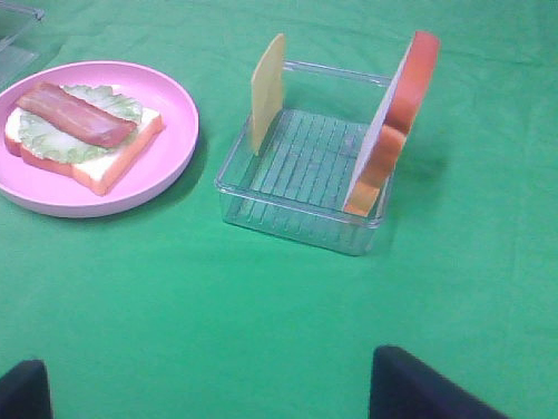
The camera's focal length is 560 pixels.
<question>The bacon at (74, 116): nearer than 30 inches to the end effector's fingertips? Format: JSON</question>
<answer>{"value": true}</answer>
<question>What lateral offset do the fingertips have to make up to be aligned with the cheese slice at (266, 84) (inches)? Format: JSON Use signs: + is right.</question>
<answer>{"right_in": 2.7}</answer>
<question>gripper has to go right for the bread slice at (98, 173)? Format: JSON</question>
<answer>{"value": false}</answer>
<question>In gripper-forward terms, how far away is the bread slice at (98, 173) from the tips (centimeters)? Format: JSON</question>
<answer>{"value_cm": 37.8}</answer>
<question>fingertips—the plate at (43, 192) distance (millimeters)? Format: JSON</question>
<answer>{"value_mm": 412}</answer>
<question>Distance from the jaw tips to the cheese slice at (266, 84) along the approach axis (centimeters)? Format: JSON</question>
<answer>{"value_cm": 42.7}</answer>
